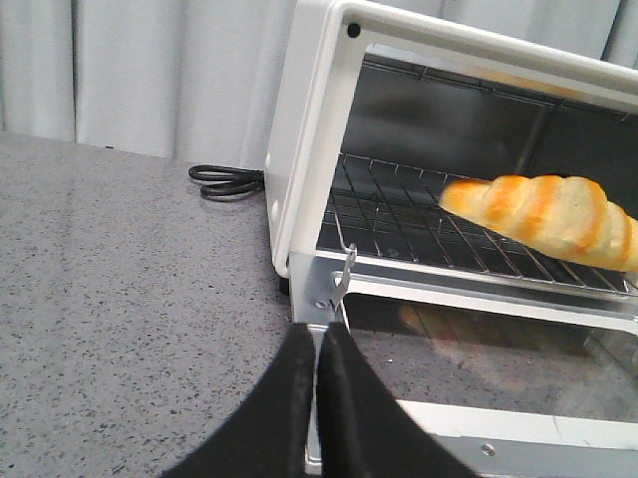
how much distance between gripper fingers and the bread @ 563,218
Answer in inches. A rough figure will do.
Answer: 10
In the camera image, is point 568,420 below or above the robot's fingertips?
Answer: below
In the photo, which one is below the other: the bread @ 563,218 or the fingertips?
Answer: the fingertips
